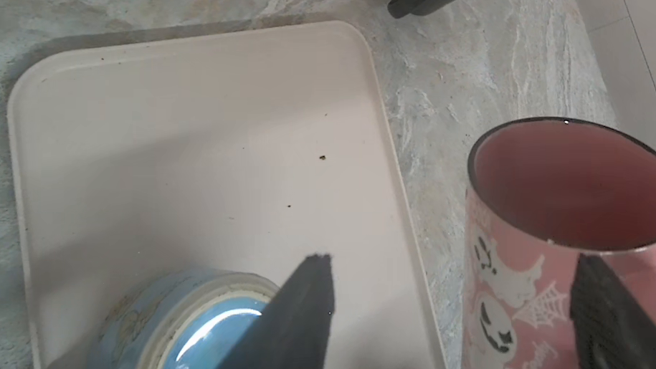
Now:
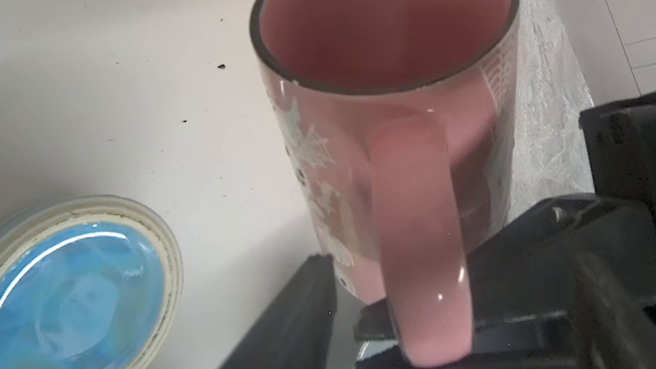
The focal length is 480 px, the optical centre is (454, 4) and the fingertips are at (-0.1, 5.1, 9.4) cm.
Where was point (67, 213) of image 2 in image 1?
[226, 286]
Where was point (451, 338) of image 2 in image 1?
out of view
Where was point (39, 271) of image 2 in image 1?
[205, 338]
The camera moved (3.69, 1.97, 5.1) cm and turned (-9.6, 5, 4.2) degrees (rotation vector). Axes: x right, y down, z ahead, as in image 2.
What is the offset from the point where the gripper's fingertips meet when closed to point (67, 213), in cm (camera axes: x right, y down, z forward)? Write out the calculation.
In image 1: (226, 286)
Lens distortion: small
Corrected for the turn = (226, 286) rotated by (9.6, -5, -4.2) degrees = (212, 212)
Shift in x = 212 - 67 = 145 px
Pixels from centre = 212 - 454 = -242 px
Depth = (focal length * move right - pixels from centre * move ahead) / shift = (480 * 3.69 - (-242) * 5.1) / 145 = (1771.2 - (-1234.2)) / 145 = 3005.4 / 145 = 20.7 cm
Right of the camera: about -16.7 cm
Down from the camera: about 8.4 cm
Offset = (right, down, depth) - fingertips = (-16.7, 8.4, 20.7) - (-0.1, 5.1, 9.4) = (-16.6, 3.3, 11.3) cm
Between the fingers? no
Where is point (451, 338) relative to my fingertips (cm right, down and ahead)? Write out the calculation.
In image 1: out of view, so can't triangulate
Estimated depth: about 10.9 cm
Right of the camera: about 0.0 cm
Down from the camera: about 7.1 cm
Offset = (right, down, depth) - fingertips = (0.0, 7.1, 10.9) - (-0.1, 5.1, 9.4) = (0.1, 2.0, 1.5) cm
Between the fingers? no
